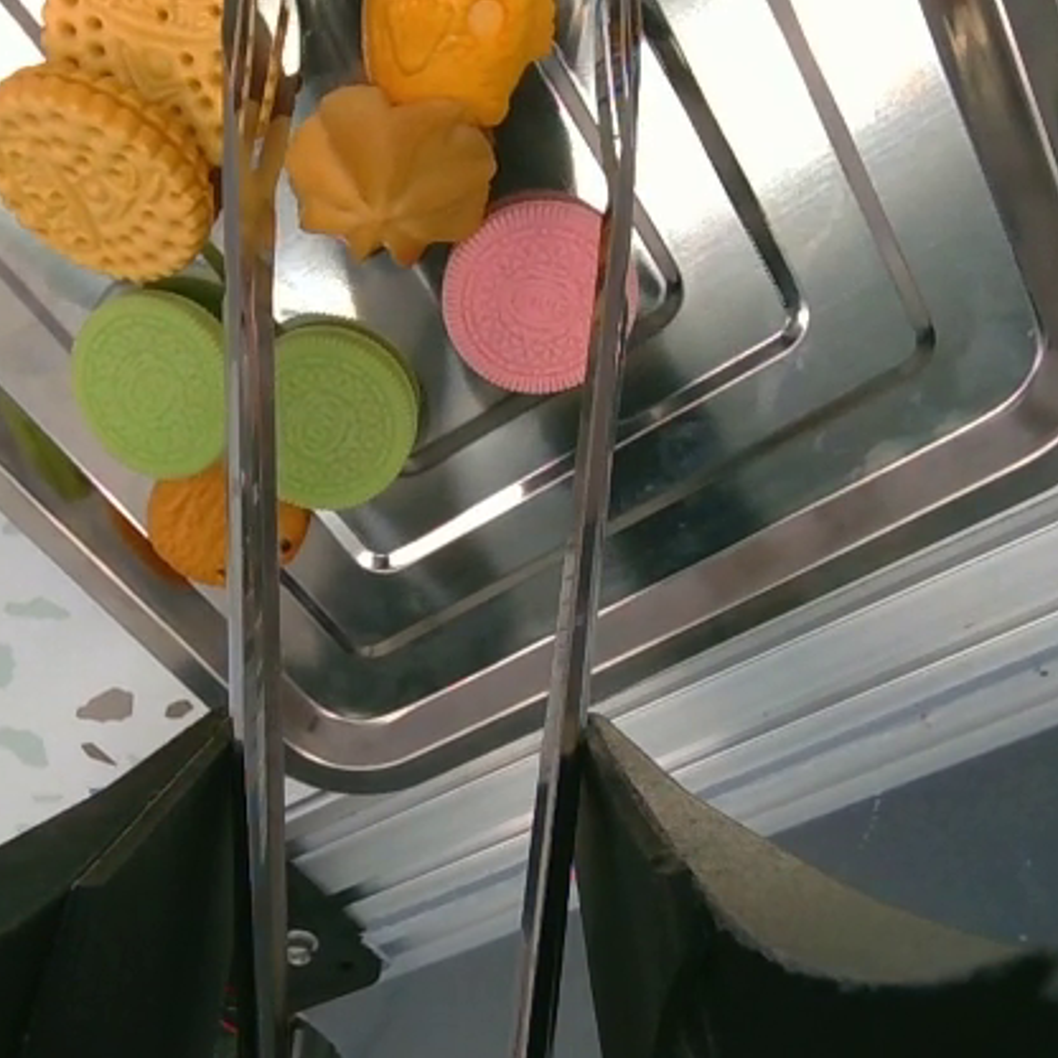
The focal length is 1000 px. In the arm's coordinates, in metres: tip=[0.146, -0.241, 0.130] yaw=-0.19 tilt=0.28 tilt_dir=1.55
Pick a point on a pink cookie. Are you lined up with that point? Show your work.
Pink cookie: pixel (517, 286)
Spot straight below the gripper: (448, 409)
Gap right in the picture: about 0.016 m
Gap up in the picture: about 0.035 m
Picture right, in the arm's axes = (cos(yaw), sin(yaw)) = (cos(-0.19), sin(-0.19)) = (0.982, -0.189)
Picture up, in the arm's axes = (-sin(yaw), cos(yaw)) = (0.189, 0.982)
Move = gap right * picture right + gap up * picture up = 0.016 * (0.982, -0.189) + 0.035 * (0.189, 0.982) = (0.022, 0.031) m
New position = tip + move = (0.146, -0.241) + (0.022, 0.031) = (0.168, -0.210) m
Length of the move = sqrt(0.022^2 + 0.031^2) = 0.038 m
Lined up (within 0.02 m)? 0.038 >= 0.02, so no
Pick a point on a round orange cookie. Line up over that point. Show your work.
Round orange cookie: pixel (189, 504)
Spot straight below the gripper: (448, 409)
Gap right in the picture: about -0.065 m
Gap up in the picture: about -0.025 m
Picture right, in the arm's axes = (cos(yaw), sin(yaw)) = (cos(-0.19), sin(-0.19)) = (0.982, -0.189)
Picture up, in the arm's axes = (-sin(yaw), cos(yaw)) = (0.189, 0.982)
Move = gap right * picture right + gap up * picture up = -0.065 * (0.982, -0.189) + (-0.025) * (0.189, 0.982) = (-0.069, -0.012) m
New position = tip + move = (0.146, -0.241) + (-0.069, -0.012) = (0.077, -0.253) m
Length of the move = sqrt((-0.069)^2 + (-0.012)^2) = 0.070 m
Lined up before moving (within 0.02 m)? 0.070 >= 0.02, so no
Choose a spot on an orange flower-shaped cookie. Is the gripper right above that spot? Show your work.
Orange flower-shaped cookie: pixel (387, 174)
Spot straight below the gripper: (448, 409)
Gap right in the picture: about -0.011 m
Gap up in the picture: about 0.061 m
Picture right, in the arm's axes = (cos(yaw), sin(yaw)) = (cos(-0.19), sin(-0.19)) = (0.982, -0.189)
Picture up, in the arm's axes = (-sin(yaw), cos(yaw)) = (0.189, 0.982)
Move = gap right * picture right + gap up * picture up = -0.011 * (0.982, -0.189) + 0.061 * (0.189, 0.982) = (0.001, 0.062) m
New position = tip + move = (0.146, -0.241) + (0.001, 0.062) = (0.147, -0.179) m
Length of the move = sqrt(0.001^2 + 0.062^2) = 0.062 m
Lined up (within 0.02 m)? 0.062 >= 0.02, so no
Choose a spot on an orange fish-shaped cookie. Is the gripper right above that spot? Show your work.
Orange fish-shaped cookie: pixel (456, 13)
Spot straight below the gripper: (448, 409)
Gap right in the picture: about 0.002 m
Gap up in the picture: about 0.089 m
Picture right, in the arm's axes = (cos(yaw), sin(yaw)) = (cos(-0.19), sin(-0.19)) = (0.982, -0.189)
Picture up, in the arm's axes = (-sin(yaw), cos(yaw)) = (0.189, 0.982)
Move = gap right * picture right + gap up * picture up = 0.002 * (0.982, -0.189) + 0.089 * (0.189, 0.982) = (0.019, 0.087) m
New position = tip + move = (0.146, -0.241) + (0.019, 0.087) = (0.165, -0.154) m
Length of the move = sqrt(0.019^2 + 0.087^2) = 0.089 m
Lined up (within 0.02 m)? 0.089 >= 0.02, so no
